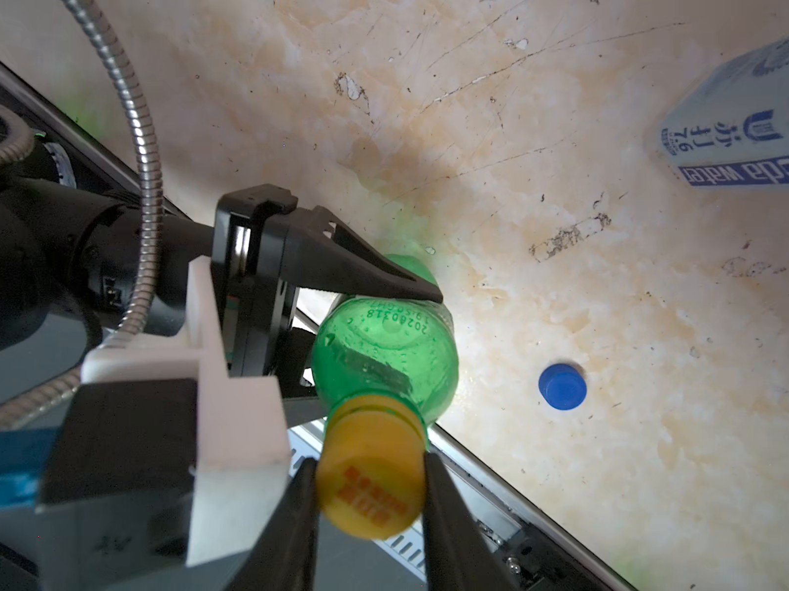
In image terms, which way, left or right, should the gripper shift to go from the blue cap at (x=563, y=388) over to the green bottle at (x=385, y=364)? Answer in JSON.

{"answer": "left"}

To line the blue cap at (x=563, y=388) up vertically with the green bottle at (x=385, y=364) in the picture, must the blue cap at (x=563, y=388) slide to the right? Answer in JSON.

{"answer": "no"}

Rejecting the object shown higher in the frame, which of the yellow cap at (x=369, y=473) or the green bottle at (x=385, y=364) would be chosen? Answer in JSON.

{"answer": "the yellow cap"}

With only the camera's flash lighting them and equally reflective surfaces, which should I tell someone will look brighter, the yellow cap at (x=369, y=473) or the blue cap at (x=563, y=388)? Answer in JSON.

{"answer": "the yellow cap"}

